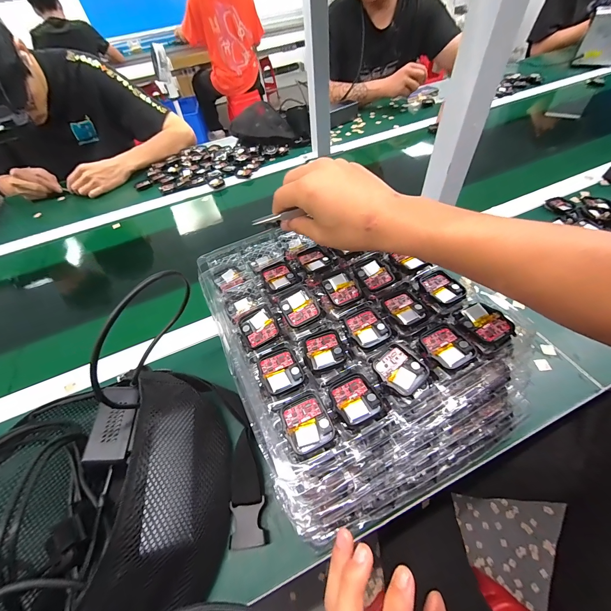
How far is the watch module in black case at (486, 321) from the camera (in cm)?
26.9
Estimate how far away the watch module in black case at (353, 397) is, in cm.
24.2
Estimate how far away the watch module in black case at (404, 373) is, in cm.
25.2
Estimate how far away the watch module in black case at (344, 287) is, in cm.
31.1
